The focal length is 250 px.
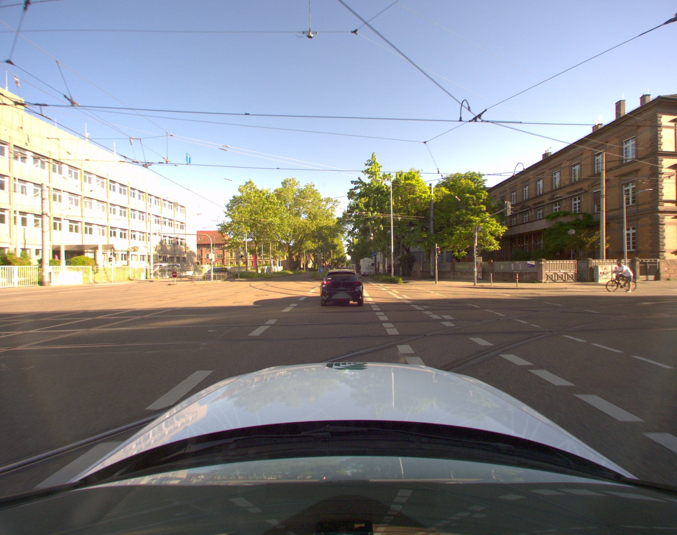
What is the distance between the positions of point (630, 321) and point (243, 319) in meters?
10.6

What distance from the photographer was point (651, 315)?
24.0 feet

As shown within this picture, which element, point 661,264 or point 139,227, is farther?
point 139,227

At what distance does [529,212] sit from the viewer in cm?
3783

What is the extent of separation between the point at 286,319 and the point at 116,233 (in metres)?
64.0

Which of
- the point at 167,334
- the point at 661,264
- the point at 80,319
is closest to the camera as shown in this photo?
the point at 167,334

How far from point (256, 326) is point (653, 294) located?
58.2 ft

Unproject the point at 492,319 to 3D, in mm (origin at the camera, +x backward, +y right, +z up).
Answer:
(-7245, 4282, -1497)

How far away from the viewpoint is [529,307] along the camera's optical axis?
29.7 ft

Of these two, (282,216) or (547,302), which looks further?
(282,216)

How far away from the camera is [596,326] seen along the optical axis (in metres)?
6.22

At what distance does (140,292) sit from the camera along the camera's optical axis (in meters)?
17.9

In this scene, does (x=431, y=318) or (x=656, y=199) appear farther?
(x=656, y=199)

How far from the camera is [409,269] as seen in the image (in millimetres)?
32727

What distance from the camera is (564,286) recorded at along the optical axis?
1750cm

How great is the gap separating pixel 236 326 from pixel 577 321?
9.15 m

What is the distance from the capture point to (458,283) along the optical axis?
20.5 metres

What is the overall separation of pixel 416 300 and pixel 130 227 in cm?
6722

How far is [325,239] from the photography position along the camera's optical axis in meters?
59.5

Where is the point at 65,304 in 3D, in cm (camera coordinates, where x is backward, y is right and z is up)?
(-1227, -1347, -186)

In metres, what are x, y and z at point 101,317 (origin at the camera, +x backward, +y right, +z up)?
(-8.86, -8.44, -1.76)

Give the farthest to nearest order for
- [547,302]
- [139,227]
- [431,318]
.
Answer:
1. [139,227]
2. [547,302]
3. [431,318]

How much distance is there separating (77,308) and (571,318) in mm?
18491
